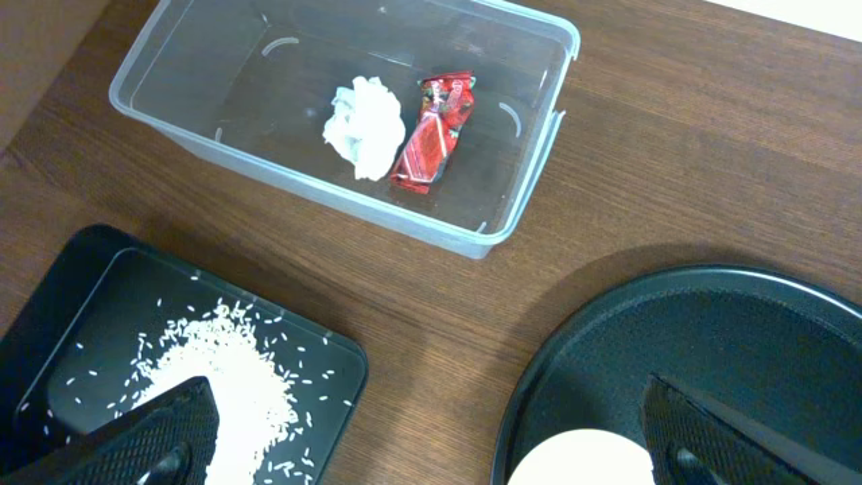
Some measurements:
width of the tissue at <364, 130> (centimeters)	6.7
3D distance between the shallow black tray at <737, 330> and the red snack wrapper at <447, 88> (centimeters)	31.8
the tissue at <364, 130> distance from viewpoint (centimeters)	37.4
